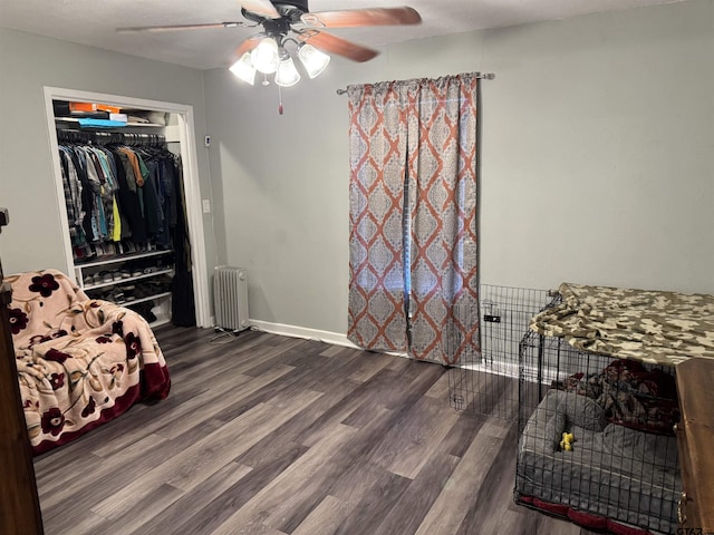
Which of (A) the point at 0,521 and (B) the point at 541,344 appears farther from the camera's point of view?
(B) the point at 541,344

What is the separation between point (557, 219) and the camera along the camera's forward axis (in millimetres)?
3283

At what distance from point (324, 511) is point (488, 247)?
215 cm

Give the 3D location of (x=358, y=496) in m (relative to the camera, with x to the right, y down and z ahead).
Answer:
(0.01, 1.08, 2.28)

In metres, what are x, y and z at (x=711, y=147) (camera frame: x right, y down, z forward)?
(2.05, -0.69, 2.80)

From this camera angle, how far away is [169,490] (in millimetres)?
2344

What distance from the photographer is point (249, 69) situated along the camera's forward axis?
242cm

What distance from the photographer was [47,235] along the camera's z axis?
11.2ft

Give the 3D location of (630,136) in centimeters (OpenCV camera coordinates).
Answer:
(170, -81, 300)

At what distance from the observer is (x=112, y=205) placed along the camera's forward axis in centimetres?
417

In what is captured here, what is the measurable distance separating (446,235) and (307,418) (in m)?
1.63

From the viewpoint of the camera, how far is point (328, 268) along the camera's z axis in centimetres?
424

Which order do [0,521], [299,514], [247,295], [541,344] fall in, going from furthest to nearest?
[247,295] → [541,344] → [299,514] → [0,521]

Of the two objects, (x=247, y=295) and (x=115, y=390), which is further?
(x=247, y=295)

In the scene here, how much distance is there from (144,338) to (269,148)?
2.01m

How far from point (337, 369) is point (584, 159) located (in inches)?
89.9

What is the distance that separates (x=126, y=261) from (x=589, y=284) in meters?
4.15

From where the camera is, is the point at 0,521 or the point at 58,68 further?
the point at 58,68

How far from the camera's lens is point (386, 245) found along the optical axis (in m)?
3.84

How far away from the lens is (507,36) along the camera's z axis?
10.7 feet

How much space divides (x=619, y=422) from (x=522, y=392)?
2.96 ft

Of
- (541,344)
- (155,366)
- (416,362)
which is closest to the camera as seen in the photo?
(541,344)

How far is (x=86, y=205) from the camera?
12.8ft
